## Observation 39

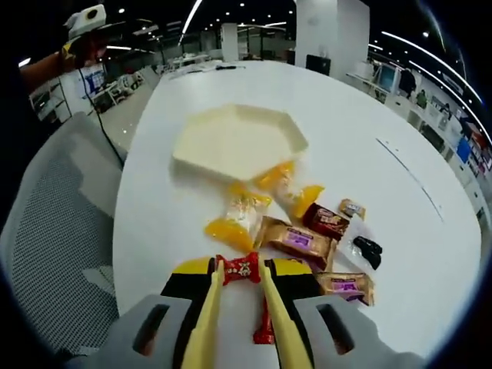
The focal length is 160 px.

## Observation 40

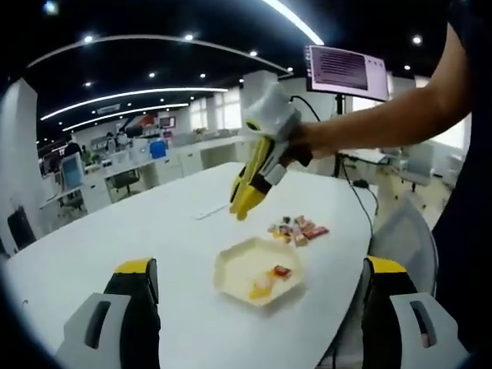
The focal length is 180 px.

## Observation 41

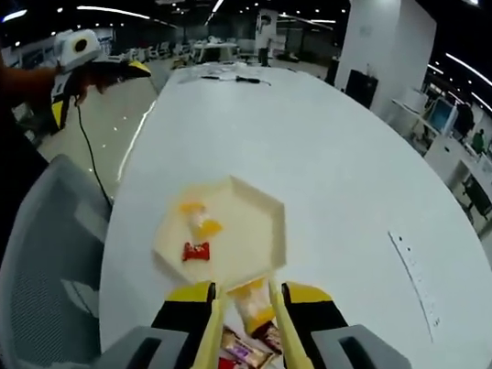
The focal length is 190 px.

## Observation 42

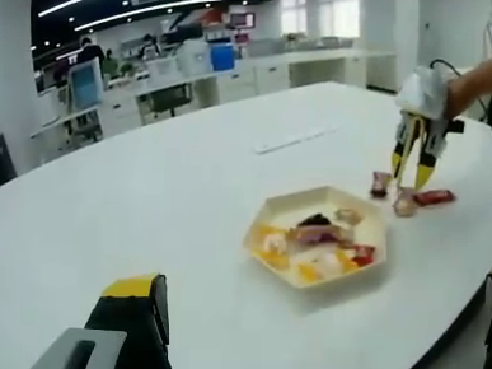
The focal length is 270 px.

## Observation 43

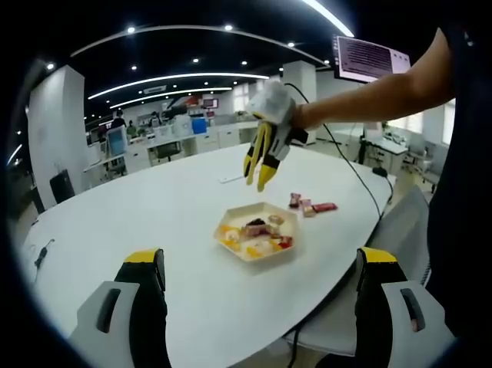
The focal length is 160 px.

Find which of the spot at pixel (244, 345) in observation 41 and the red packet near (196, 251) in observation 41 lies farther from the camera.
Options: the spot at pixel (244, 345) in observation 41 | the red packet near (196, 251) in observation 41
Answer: the red packet near (196, 251) in observation 41
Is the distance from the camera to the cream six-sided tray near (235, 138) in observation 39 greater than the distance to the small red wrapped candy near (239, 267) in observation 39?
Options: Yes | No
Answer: Yes
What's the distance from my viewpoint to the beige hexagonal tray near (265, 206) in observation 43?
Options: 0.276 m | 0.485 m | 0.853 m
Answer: 0.485 m
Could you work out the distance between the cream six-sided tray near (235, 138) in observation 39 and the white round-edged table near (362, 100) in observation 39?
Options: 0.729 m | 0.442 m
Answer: 0.729 m
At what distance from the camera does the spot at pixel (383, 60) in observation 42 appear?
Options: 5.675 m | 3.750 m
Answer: 3.750 m
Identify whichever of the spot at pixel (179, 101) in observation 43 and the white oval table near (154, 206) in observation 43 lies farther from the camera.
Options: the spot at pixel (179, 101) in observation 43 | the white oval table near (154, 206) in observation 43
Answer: the spot at pixel (179, 101) in observation 43
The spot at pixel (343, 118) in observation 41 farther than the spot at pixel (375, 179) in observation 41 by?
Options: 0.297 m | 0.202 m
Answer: 0.297 m
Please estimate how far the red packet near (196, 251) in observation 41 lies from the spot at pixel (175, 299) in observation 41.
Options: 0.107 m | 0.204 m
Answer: 0.204 m
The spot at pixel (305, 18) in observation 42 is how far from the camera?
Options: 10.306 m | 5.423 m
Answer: 5.423 m
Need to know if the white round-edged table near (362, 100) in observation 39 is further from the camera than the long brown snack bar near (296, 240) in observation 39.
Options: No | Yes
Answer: Yes
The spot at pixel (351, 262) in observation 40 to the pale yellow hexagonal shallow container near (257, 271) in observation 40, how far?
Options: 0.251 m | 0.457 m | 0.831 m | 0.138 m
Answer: 0.251 m
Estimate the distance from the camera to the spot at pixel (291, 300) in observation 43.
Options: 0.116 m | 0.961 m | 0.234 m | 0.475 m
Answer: 0.234 m
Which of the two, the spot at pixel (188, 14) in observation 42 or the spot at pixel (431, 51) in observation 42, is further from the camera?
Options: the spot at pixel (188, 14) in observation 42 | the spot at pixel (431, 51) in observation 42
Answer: the spot at pixel (188, 14) in observation 42
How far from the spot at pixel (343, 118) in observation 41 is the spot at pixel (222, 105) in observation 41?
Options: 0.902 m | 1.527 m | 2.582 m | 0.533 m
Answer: 0.533 m
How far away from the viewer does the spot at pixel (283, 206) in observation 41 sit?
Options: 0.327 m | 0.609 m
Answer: 0.327 m
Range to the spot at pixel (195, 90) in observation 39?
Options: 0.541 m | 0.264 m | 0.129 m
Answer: 0.541 m
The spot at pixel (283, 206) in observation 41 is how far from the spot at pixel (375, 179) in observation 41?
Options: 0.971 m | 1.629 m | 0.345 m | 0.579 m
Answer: 0.345 m
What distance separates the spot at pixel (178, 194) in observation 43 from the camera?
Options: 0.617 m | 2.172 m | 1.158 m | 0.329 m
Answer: 0.617 m
